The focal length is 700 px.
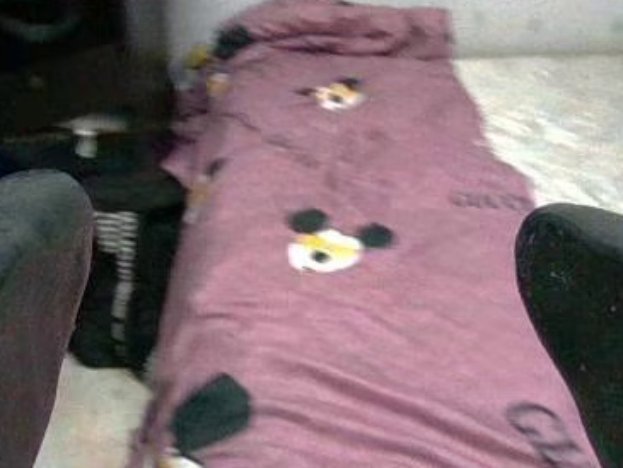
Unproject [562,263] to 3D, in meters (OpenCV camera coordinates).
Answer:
(0.033, 0.004, 0.094)

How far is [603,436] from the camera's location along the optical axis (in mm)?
88

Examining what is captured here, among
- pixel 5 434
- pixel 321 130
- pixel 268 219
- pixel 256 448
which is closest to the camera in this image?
pixel 5 434

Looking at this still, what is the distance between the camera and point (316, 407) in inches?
24.65

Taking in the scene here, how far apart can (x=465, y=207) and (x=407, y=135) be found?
0.717ft

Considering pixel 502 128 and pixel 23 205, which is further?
pixel 502 128

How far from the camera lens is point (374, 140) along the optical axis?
1086 millimetres

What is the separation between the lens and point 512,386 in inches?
25.91

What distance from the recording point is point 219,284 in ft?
2.622

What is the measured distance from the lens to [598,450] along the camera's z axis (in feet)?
0.295

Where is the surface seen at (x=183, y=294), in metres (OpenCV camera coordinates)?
(-0.156, 0.073, 0.839)

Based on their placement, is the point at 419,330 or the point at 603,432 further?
the point at 419,330

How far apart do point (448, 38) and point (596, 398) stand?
1375 mm

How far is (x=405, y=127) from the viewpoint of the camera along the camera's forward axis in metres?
1.124

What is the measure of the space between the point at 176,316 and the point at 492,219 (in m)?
0.416

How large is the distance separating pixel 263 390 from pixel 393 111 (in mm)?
663

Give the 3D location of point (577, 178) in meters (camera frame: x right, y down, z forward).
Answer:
(0.388, -0.083, 1.032)

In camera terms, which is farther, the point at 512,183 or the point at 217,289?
the point at 512,183

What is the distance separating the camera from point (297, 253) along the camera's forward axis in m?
0.849

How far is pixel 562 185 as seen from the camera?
1011mm

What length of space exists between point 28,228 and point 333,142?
3.314 ft

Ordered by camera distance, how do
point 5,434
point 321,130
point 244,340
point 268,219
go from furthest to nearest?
point 321,130, point 268,219, point 244,340, point 5,434

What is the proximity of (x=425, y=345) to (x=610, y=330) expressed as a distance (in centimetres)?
63.7
